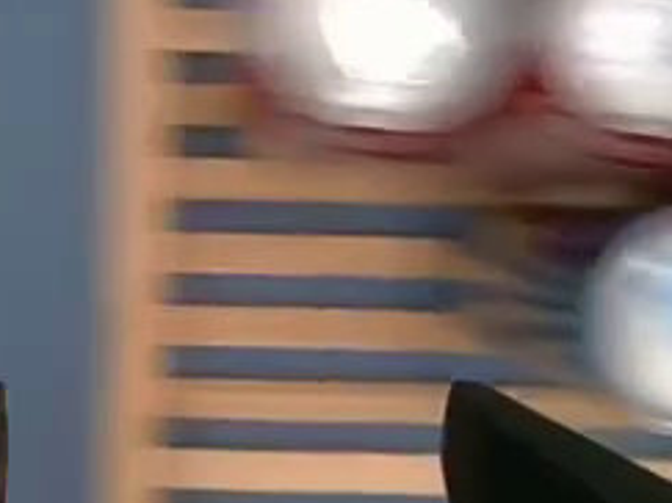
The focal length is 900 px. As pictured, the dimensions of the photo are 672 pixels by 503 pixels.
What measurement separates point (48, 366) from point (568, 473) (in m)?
0.267

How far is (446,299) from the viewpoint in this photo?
340mm

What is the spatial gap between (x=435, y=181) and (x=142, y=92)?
109 mm

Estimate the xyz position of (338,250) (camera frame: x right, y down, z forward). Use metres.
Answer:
(-0.001, 0.000, 0.332)

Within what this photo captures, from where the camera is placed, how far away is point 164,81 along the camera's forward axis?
1.029 ft

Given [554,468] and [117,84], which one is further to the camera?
[117,84]

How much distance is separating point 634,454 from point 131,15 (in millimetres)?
240

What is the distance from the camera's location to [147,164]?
0.308m

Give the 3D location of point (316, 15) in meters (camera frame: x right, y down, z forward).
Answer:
(-0.005, -0.054, 0.209)

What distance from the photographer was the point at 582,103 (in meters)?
0.219

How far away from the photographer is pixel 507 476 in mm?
94

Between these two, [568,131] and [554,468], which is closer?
[554,468]

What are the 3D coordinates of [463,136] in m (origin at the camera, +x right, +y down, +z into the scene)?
(0.029, -0.027, 0.226)

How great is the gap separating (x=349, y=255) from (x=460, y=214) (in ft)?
0.138

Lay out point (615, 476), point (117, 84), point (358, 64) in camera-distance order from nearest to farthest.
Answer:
point (615, 476) → point (358, 64) → point (117, 84)

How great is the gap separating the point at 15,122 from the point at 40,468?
129 mm

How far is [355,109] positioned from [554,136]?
0.168 ft

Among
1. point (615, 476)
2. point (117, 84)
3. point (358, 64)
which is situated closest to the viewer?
point (615, 476)

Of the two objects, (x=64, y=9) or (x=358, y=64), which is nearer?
(x=358, y=64)

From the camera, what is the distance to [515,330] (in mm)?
341

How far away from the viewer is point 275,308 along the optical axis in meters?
0.329

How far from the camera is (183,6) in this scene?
322mm

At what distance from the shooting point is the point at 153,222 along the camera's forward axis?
30.8 centimetres
